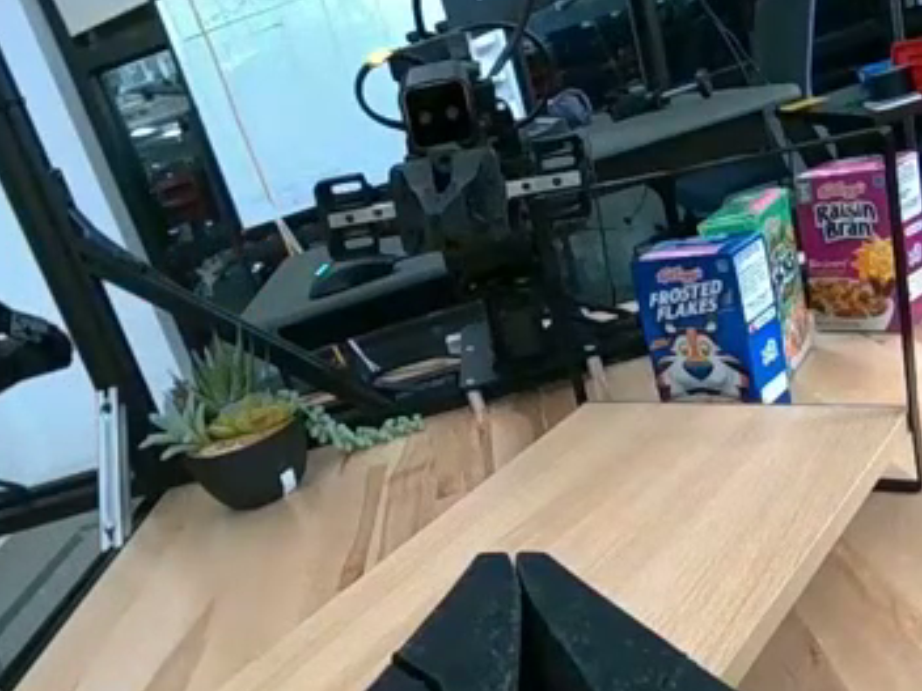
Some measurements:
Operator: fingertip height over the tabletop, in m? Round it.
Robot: I'd estimate 0.19m.
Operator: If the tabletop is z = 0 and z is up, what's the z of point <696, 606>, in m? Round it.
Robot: Its height is 0.05m.
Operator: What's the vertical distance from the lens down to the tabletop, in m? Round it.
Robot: It's 0.25m up.
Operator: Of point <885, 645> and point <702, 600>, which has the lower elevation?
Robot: It's point <885, 645>.
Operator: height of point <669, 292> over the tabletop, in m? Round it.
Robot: Its height is 0.10m.
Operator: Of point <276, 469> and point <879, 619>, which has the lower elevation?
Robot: It's point <879, 619>.
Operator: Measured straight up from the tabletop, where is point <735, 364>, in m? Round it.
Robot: Its height is 0.05m.
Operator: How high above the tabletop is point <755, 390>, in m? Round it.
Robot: Its height is 0.03m.
